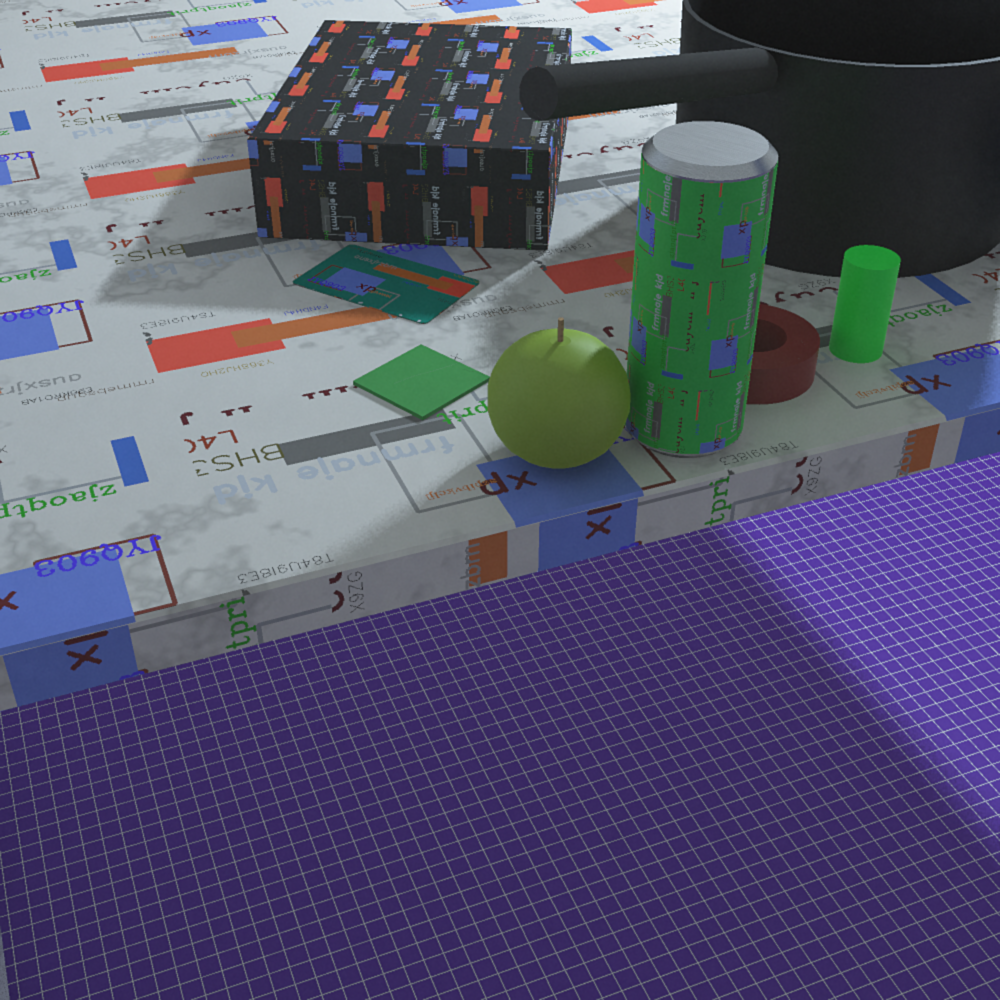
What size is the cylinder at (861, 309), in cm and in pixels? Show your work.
Real size ≈ 5.5 cm
Endpoints: (852, 362), (874, 246)
Size in pixels = √((874 - 852)² + (362 - 246)²) = 118 px
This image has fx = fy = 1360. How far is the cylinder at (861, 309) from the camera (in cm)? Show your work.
Distance = focal length · real size / size in pixels = 1360 · 5.5 / 118 = 63.4 cm
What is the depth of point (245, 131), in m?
0.888
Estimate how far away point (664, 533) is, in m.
0.588
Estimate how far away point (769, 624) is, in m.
1.650
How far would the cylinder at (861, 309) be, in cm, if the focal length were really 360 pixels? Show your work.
Distance = focal length · real size / size in pixels = 360 · 5.5 / 118 = 16.8 cm
